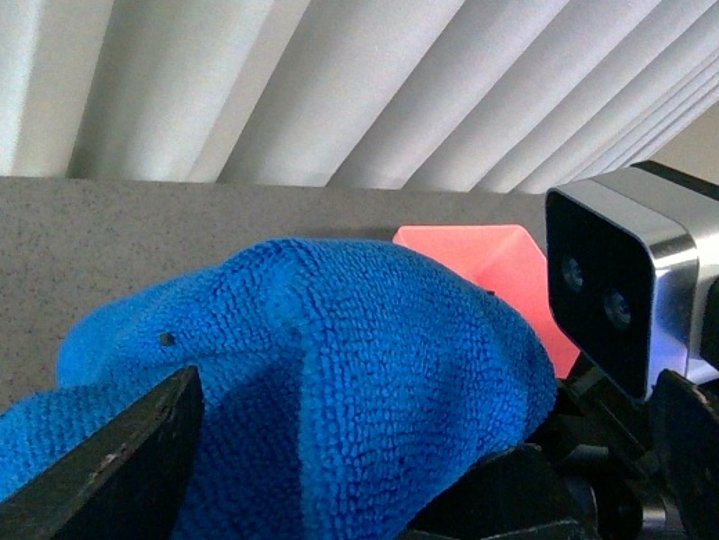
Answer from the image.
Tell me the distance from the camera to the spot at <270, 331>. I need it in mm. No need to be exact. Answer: 111
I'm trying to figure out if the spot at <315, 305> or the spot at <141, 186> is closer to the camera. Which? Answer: spot at <315, 305>
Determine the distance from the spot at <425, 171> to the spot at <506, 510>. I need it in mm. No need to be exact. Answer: 722
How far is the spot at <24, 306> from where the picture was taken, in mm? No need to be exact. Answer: 414
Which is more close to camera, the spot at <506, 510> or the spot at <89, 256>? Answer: spot at <506, 510>
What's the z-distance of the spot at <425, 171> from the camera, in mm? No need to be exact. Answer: 813
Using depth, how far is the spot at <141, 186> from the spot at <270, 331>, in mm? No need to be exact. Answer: 496
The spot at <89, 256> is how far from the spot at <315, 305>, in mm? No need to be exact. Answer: 428
